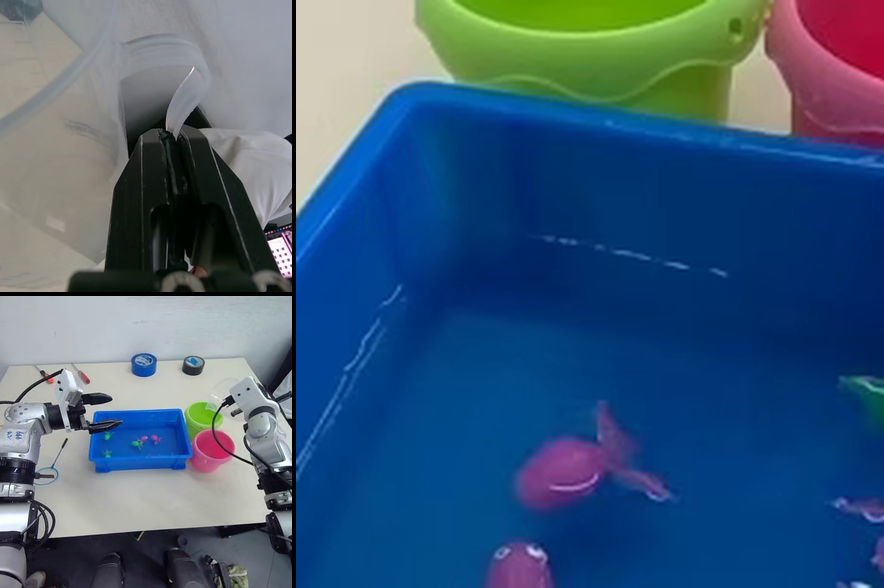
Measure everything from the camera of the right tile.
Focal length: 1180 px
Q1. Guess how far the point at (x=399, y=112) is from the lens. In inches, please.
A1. About 14.1 in

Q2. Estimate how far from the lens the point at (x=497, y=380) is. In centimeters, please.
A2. About 36.2 cm

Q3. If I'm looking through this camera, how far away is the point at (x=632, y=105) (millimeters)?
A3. About 367 mm

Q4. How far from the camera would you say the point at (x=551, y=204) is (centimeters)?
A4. About 36.7 cm

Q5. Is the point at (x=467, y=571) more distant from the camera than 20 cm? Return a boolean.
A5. True

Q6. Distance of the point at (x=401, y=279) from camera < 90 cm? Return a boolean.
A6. True

